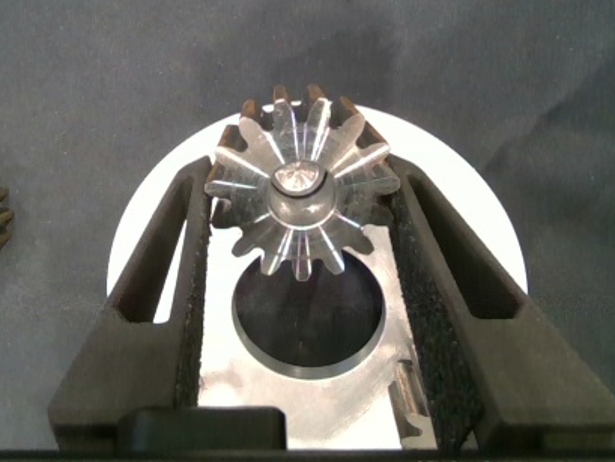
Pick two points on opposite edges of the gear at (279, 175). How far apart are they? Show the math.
Real size ≈ 4.1 cm
Opposite edges: (216, 149), (384, 219)
Apparent size = √((384 - 216)² + (219 - 149)²) = 182 px
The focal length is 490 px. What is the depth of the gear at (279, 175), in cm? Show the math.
Distance = focal length × real size / apparent size = 490 × 4.1 / 182 = 11.0 cm
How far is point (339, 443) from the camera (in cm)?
17.3
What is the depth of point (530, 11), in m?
0.139
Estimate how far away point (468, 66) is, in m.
0.144
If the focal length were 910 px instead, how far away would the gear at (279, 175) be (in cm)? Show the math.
Distance = focal length × real size / apparent size = 910 × 4.1 / 182 = 20.5 cm
